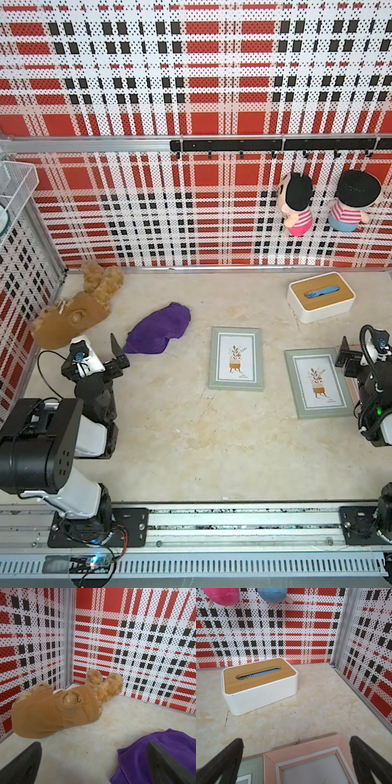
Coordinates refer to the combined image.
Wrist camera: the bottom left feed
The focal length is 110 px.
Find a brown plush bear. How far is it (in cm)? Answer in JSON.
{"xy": [53, 709], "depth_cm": 24.2}
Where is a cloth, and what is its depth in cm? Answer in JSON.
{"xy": [189, 754], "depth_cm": 19.2}
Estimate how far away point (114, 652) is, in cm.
48.3
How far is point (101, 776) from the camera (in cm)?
20.9
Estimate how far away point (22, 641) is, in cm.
30.4
